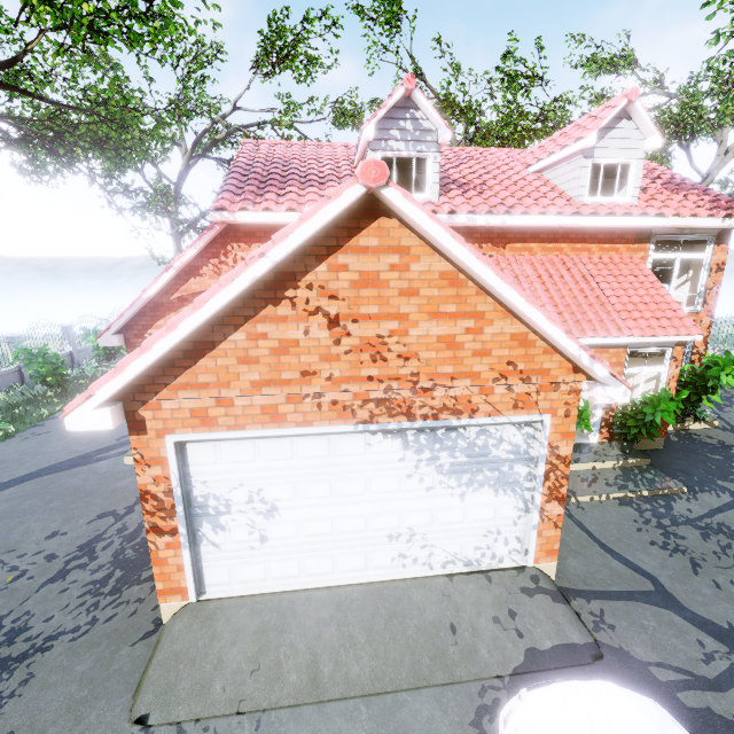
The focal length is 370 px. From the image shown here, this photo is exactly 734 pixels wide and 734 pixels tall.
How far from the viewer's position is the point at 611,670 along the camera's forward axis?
4598mm

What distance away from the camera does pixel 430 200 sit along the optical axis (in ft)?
32.4

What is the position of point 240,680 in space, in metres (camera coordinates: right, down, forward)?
(-1.53, 3.78, 4.42)

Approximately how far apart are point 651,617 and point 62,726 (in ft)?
24.9

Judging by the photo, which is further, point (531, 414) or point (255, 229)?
point (255, 229)

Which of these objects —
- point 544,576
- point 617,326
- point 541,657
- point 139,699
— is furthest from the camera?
point 617,326

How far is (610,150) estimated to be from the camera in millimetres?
10297

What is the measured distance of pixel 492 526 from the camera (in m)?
5.69

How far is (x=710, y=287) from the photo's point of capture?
11.7 m

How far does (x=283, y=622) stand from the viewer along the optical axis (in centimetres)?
498

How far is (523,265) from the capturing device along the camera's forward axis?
10445 mm

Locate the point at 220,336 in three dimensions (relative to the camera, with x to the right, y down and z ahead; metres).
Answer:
(-1.76, -0.36, 4.41)

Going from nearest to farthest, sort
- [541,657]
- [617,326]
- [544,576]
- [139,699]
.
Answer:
1. [139,699]
2. [541,657]
3. [544,576]
4. [617,326]

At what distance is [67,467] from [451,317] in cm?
1073

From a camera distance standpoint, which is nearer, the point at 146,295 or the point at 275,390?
the point at 275,390

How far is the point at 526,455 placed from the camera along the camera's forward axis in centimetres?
546

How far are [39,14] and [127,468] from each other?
9.45 metres

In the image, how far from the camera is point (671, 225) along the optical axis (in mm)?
10453

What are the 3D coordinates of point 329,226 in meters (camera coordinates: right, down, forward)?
(-0.43, -1.63, 4.26)

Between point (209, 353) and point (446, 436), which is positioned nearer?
point (209, 353)

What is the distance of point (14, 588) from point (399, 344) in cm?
726

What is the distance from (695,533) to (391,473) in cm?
639

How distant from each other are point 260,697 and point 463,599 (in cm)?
287
